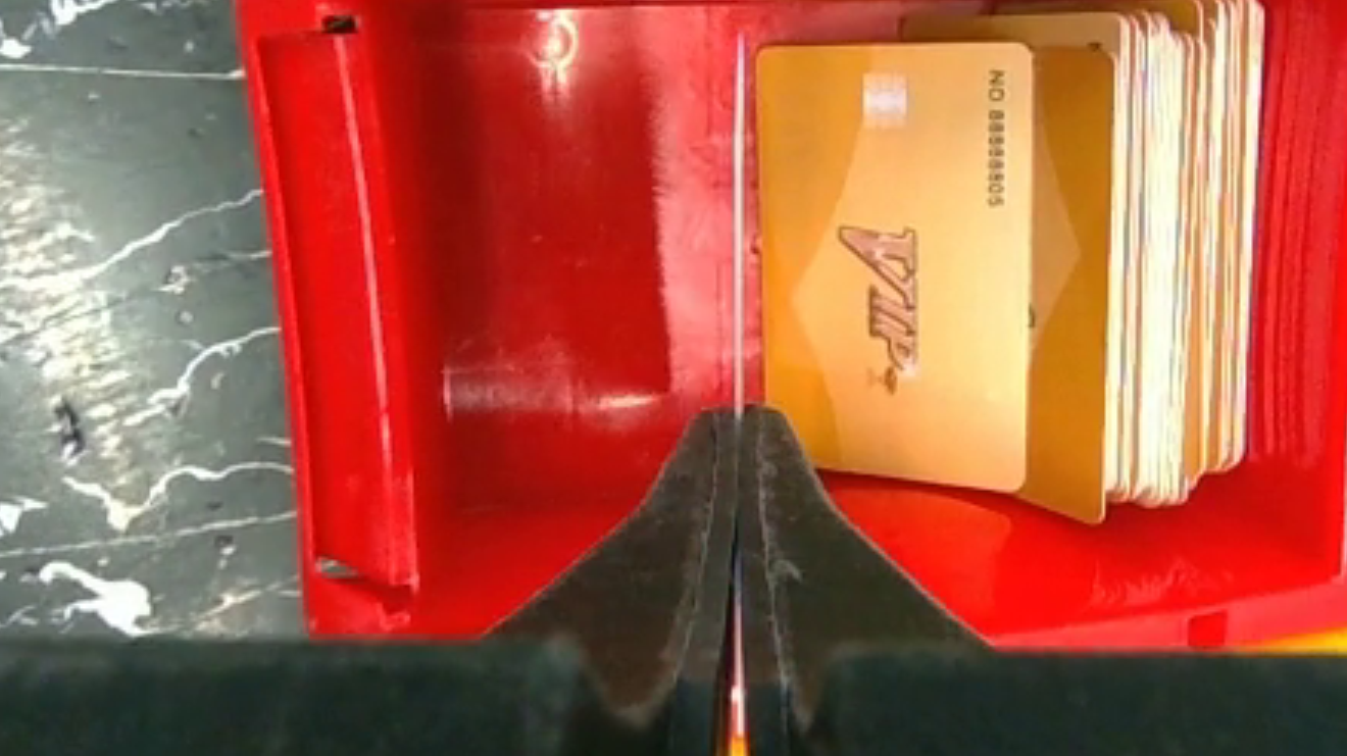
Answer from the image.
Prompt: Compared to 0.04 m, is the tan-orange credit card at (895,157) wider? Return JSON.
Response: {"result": true}

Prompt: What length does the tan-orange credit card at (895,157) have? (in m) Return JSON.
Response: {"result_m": 0.084}

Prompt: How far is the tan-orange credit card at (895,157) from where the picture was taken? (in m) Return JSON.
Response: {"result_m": 0.227}

